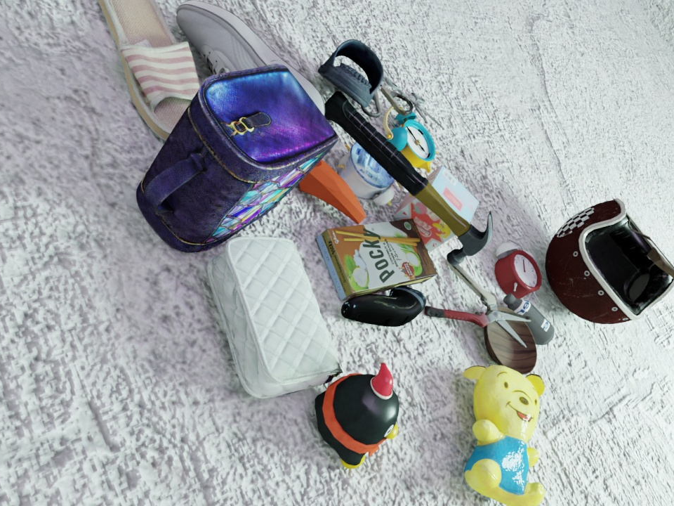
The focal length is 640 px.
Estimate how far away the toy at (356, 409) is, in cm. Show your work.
Edges: (320, 434), (393, 378)
Real size across the view ≈ 11.2 cm
Size in the image = √((393 - 320)² + (434 - 378)²) = 92 px
Depth = focal length · real size / size in the image = 640 · 11.2 / 92 = 77.9 cm
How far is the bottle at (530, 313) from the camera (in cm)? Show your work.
Edges: (510, 293), (548, 343)
Real size across the view ≈ 11.1 cm
Size in the image = √((548 - 510)² + (343 - 293)²) = 63 px
Depth = focal length · real size / size in the image = 640 · 11.1 / 63 = 112.8 cm
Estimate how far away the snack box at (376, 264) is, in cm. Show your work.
Edges: (326, 267), (424, 244)
Real size across the view ≈ 15.4 cm
Size in the image = √((424 - 326)² + (267 - 244)²) = 101 px
Depth = focal length · real size / size in the image = 640 · 15.4 / 101 = 97.6 cm
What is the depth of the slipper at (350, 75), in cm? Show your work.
Edges: (332, 52), (377, 90)
Real size across the view ≈ 9.2 cm
Size in the image = √((377 - 332)² + (90 - 52)²) = 59 px
Depth = focal length · real size / size in the image = 640 · 9.2 / 59 = 99.8 cm
